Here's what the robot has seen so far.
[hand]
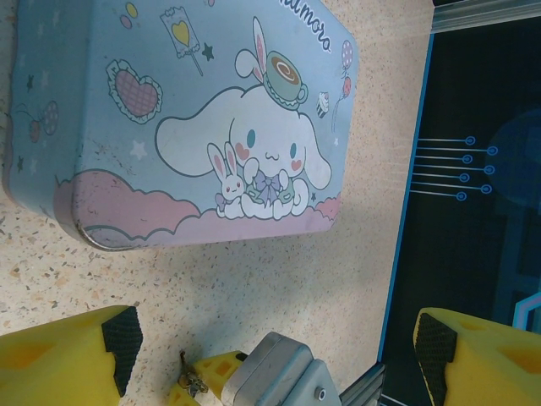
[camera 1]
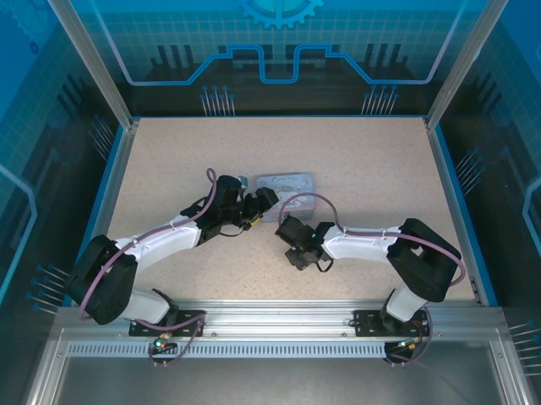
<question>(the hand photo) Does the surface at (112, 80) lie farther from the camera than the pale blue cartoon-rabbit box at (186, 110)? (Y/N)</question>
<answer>N</answer>
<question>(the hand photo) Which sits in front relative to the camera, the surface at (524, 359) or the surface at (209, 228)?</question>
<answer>the surface at (524, 359)</answer>
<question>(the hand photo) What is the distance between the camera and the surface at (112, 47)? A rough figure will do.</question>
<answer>9 centimetres</answer>
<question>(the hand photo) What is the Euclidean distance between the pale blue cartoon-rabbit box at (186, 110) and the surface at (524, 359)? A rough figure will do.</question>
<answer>12 centimetres</answer>
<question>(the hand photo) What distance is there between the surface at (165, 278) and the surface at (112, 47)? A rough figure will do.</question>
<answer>15 centimetres</answer>
